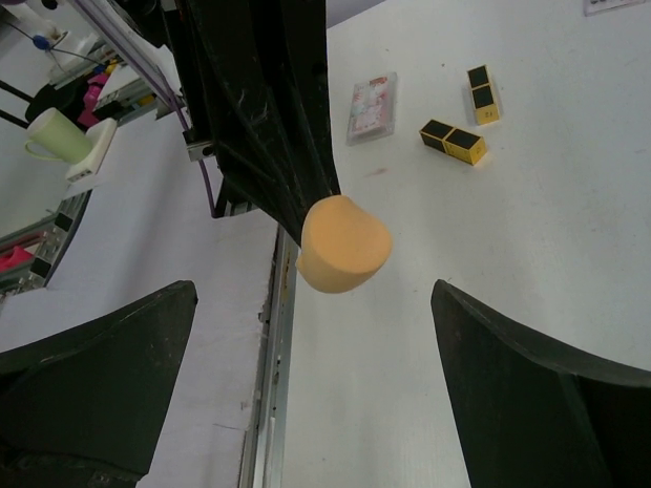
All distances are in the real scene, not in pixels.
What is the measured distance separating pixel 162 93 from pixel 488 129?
0.63 m

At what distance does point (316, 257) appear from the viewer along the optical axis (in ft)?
0.55

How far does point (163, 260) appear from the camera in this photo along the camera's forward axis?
613mm

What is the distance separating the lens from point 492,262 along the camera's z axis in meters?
0.37

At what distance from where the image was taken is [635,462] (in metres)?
0.06

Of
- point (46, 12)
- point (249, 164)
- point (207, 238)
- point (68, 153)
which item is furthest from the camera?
point (46, 12)

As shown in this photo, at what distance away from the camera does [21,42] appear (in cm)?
209.0

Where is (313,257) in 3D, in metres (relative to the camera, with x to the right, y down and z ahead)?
(-0.005, 0.006, 0.169)

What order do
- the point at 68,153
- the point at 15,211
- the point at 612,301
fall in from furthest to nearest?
the point at 15,211 → the point at 68,153 → the point at 612,301

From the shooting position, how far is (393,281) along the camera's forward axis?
0.41m

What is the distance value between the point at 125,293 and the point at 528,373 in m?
0.64

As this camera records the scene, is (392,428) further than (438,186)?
No

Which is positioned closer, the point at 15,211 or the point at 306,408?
the point at 306,408

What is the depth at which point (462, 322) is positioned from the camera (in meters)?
0.12

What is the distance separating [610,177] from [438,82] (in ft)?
0.84

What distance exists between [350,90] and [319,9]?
18.36 inches

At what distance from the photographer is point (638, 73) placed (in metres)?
0.40

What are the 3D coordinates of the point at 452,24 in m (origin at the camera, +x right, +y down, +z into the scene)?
(0.183, -0.317, 0.590)

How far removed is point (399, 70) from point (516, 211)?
30.9cm

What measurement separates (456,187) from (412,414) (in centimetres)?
23.1

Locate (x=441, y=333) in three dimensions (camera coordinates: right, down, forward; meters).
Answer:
(0.039, 0.030, 0.139)

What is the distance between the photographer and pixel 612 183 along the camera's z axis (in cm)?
35.3

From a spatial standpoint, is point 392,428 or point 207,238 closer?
point 392,428
